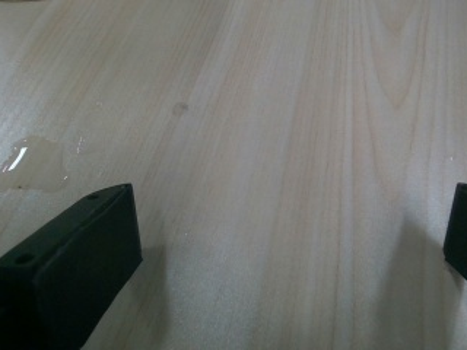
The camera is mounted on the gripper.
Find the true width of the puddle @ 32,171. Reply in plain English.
Something like 2.0 centimetres.
